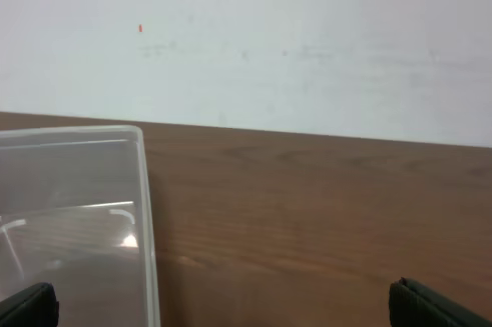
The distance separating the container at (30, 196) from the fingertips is 36.9 cm.
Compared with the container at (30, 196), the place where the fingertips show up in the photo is lower.
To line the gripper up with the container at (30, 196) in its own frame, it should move 23.8 cm left and 11.1 cm down.
